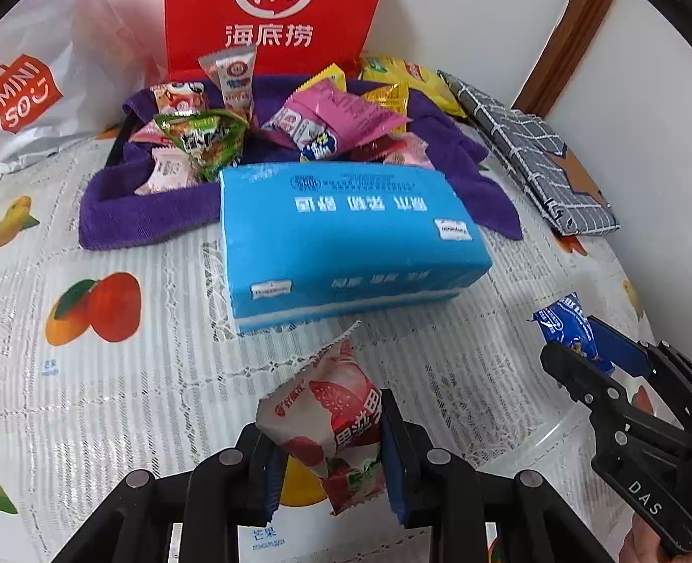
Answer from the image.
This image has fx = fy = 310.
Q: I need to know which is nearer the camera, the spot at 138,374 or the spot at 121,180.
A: the spot at 138,374
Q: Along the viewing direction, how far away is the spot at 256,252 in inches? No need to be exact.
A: about 5 inches
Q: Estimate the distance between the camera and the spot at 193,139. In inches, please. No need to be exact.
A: about 7 inches
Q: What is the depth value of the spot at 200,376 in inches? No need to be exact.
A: about 6 inches
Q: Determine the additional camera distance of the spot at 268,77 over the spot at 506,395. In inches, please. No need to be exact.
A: about 4 inches
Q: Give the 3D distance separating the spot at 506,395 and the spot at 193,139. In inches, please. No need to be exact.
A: about 11 inches
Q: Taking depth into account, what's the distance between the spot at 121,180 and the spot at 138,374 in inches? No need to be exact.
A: about 6 inches
